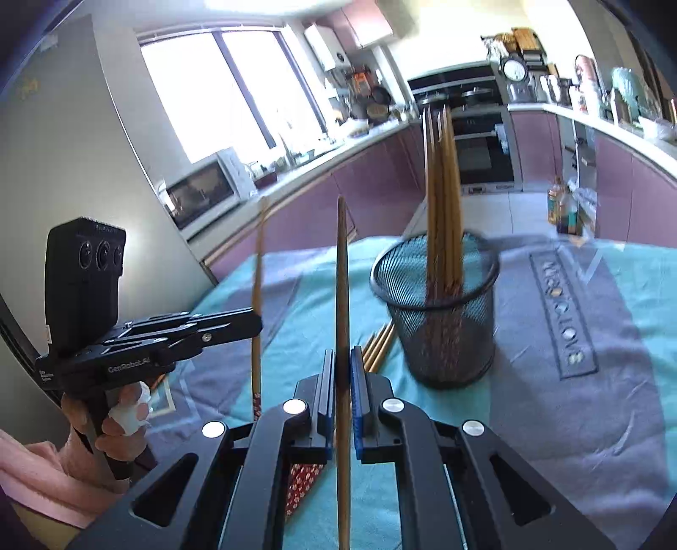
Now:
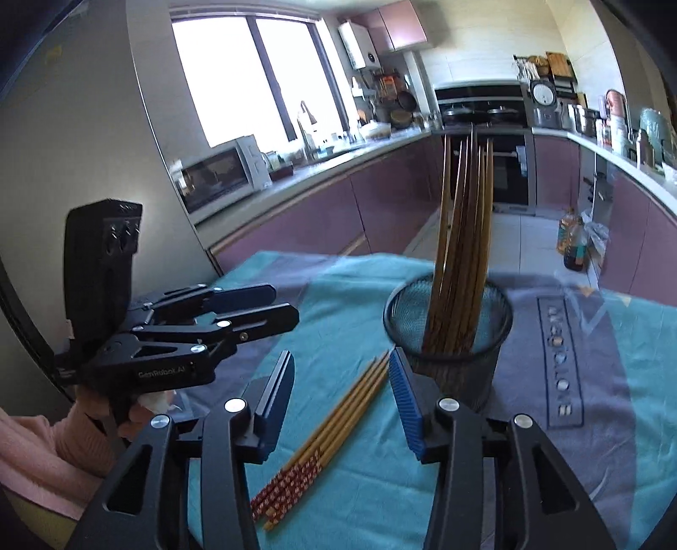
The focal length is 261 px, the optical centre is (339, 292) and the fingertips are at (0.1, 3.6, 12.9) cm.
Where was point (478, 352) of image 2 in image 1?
[468, 296]
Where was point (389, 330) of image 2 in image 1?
[382, 287]
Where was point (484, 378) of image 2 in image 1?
[483, 335]
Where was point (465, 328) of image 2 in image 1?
[451, 277]
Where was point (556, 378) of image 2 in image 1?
[561, 328]
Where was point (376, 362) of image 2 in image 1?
[375, 338]
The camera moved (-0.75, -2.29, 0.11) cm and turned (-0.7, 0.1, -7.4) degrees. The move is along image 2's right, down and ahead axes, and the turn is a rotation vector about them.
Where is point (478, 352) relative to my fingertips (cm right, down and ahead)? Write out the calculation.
Same point in image 1: (468, 296)
Lens distortion: too large to triangulate
Estimated depth ≈ 11.7 cm
Right of the camera ≈ 7.1 cm
Down from the camera ≈ 3.1 cm
Offset = (right, down, depth) - fingertips = (7.1, 3.1, 11.7) - (0.1, 3.6, 12.9) = (7.0, -0.5, -1.2) cm
Would the fingertips close on that exact spot? no
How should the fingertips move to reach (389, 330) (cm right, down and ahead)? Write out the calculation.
Same point in image 1: (382, 287)
Lens distortion: small
Corrected for the turn = (382, 287) rotated by (0.7, -0.1, 7.4) degrees = (382, 289)
Parallax in y = 289 - 330 = -41 px
Pixels from centre = 289 - 292 = -3 px
Depth = (focal length × move down - pixels from centre × move ahead) / parallax = (261 × (-2.29) - (-3) × 0.11) / (-41) = (-597.69 - (-0.33)) / (-41) = -597.36 / (-41) = 14.6 cm
Right of the camera = (x - centre x) × depth / focal length = (389 - 339) × 14.6 / 261 = 2.8 cm
Down from the camera = (y - centre y) × depth / focal length = (330 - 292) × 14.6 / 261 = 2.1 cm
Offset = (right, down, depth) - fingertips = (2.8, 2.1, 14.6) - (0.1, 3.6, 12.9) = (2.7, -1.5, 1.7) cm
Would the fingertips close on that exact spot? no
